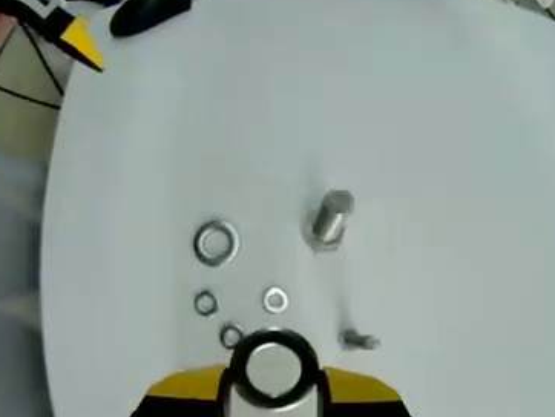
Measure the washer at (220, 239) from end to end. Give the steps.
Physical size ≈ 3.6 cm
Edge pixels: (195, 253), (236, 232)
Size in pixels = √((236 − 195)² + (253 − 232)²) = 46 px
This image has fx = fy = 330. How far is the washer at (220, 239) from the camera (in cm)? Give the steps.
Distance from the camera = focal length × physical size ÷ size in pixels = 330 × 3.6 ÷ 46 = 25.8 cm
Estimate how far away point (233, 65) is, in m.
0.306
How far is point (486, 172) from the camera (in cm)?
26.1
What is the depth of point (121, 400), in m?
0.214
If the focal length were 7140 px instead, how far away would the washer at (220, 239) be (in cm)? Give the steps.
Distance from the camera = focal length × physical size ÷ size in pixels = 7140 × 3.6 ÷ 46 = 558.8 cm
